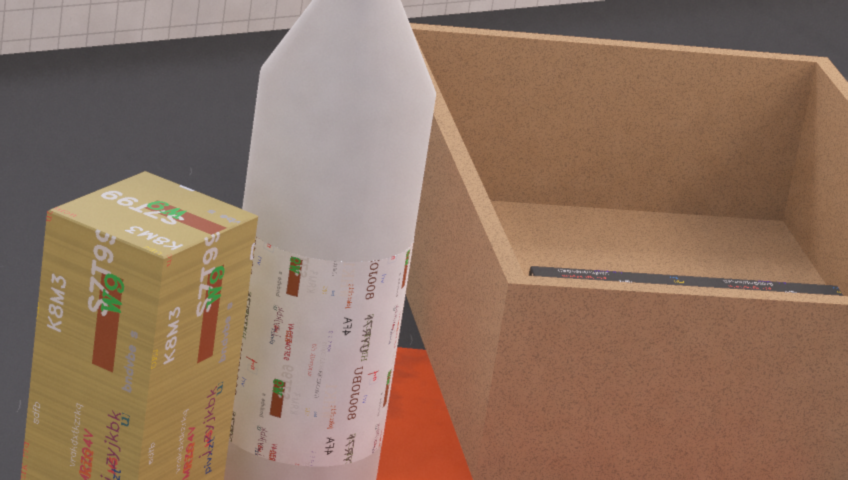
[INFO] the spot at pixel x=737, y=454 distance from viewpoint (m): 1.54
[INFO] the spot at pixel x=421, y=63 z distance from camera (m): 1.38
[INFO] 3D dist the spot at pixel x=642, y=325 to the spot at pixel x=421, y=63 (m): 0.21
